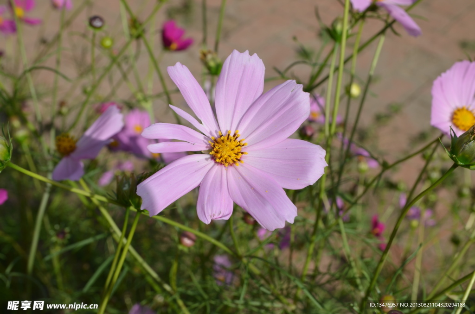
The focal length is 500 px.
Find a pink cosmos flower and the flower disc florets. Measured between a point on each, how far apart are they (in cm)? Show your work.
Pink cosmos flower: at (236, 147), depth ≈ 19.7 cm
Flower disc florets: at (227, 148), depth ≈ 19.4 cm
Gap in the image plane ≈ 0.4 cm
Depth gap = 19.7 − 19.4 = 0.3 cm
Straight-line distance = √(gap in the image plane² + depth gap²) = √(0.4² + 0.3²) = 0.5 cm
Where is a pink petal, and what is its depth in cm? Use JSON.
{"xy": [238, 87], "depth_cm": 19.4}
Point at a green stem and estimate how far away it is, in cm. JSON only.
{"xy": [395, 232], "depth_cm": 16.6}
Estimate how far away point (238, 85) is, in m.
0.193
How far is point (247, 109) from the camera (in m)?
0.196
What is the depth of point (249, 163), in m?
0.199
